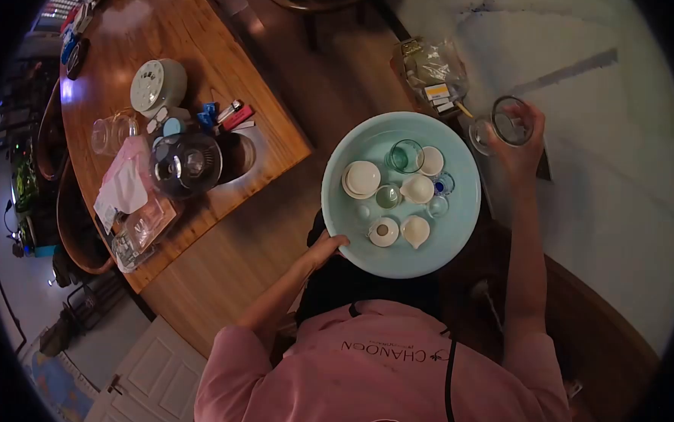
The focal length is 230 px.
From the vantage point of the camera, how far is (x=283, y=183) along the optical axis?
1.262 m

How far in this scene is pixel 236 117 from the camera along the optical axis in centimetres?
40.4

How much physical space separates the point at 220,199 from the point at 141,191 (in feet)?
0.594

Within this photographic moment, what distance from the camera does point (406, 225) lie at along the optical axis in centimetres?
58.8

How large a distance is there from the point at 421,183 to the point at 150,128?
2.258 ft

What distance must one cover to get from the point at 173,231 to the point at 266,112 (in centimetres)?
36.8

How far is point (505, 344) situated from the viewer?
267 mm

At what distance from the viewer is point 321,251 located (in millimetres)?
496

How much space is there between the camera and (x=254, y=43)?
1.038 metres

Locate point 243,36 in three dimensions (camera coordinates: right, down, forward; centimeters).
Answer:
(-56.8, -104.7, 103.3)

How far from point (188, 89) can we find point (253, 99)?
185 mm

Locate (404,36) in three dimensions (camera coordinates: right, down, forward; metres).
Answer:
(0.349, -0.896, 0.914)

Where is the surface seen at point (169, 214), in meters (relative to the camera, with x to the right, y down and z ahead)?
(-0.338, 0.009, 0.383)

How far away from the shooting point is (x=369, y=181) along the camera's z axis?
576 mm

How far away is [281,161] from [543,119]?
1.507 ft

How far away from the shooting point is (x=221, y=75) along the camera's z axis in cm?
38.6

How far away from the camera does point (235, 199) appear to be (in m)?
0.462

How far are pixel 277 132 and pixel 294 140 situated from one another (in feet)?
0.124
